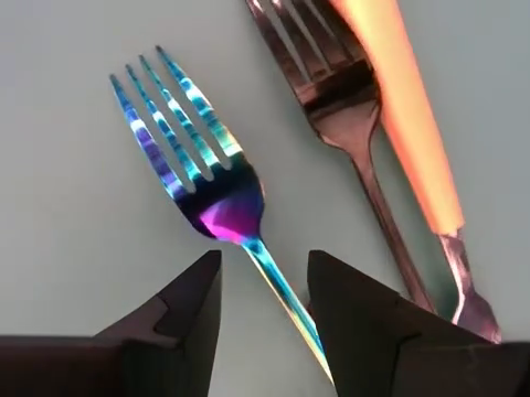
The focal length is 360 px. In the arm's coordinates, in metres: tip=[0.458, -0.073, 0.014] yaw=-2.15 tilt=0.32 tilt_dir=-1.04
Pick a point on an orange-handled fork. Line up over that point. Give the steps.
Orange-handled fork: at (373, 17)
Going straight down, the gripper lands at: (259, 259)
Gap right in the picture ≈ 0.034 m
Gap up in the picture ≈ 0.075 m
Picture right, in the arm's axes = (cos(yaw), sin(yaw)) = (cos(-2.15), sin(-2.15)) = (-0.547, -0.837)
Picture up, in the arm's axes = (-sin(yaw), cos(yaw)) = (0.837, -0.547)
Move = gap right * picture right + gap up * picture up = 0.034 * (-0.547, -0.837) + 0.075 * (0.837, -0.547) = (0.044, -0.069) m
Goal = tip + move = (0.458, -0.073) + (0.044, -0.069) = (0.502, -0.142) m
Distance to move = sqrt(0.044^2 + (-0.069)^2) = 0.082 m
Already lined up (within 0.02 m)? 0.082 >= 0.02, so no
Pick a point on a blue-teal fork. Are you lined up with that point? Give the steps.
Blue-teal fork: at (221, 203)
Going straight down, the gripper lands at: (259, 259)
Gap right in the picture ≈ -0.013 m
Gap up in the picture ≈ 0.019 m
Picture right, in the arm's axes = (cos(yaw), sin(yaw)) = (cos(-2.15), sin(-2.15)) = (-0.547, -0.837)
Picture up, in the arm's axes = (-sin(yaw), cos(yaw)) = (0.837, -0.547)
Move = gap right * picture right + gap up * picture up = -0.013 * (-0.547, -0.837) + 0.019 * (0.837, -0.547) = (0.023, 0.000) m
Goal = tip + move = (0.458, -0.073) + (0.023, 0.000) = (0.481, -0.073) m
Distance to move = sqrt(0.023^2 + 0.000^2) = 0.023 m
Lined up (within 0.02 m)? 0.023 >= 0.02, so no
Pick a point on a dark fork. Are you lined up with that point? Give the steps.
Dark fork: at (336, 92)
Going straight down, the gripper lands at: (259, 259)
Gap right in the picture ≈ 0.023 m
Gap up in the picture ≈ 0.052 m
Picture right, in the arm's axes = (cos(yaw), sin(yaw)) = (cos(-2.15), sin(-2.15)) = (-0.547, -0.837)
Picture up, in the arm's axes = (-sin(yaw), cos(yaw)) = (0.837, -0.547)
Move = gap right * picture right + gap up * picture up = 0.023 * (-0.547, -0.837) + 0.052 * (0.837, -0.547) = (0.031, -0.048) m
Goal = tip + move = (0.458, -0.073) + (0.031, -0.048) = (0.489, -0.121) m
Distance to move = sqrt(0.031^2 + (-0.048)^2) = 0.057 m
Lined up (within 0.02 m)? 0.057 >= 0.02, so no
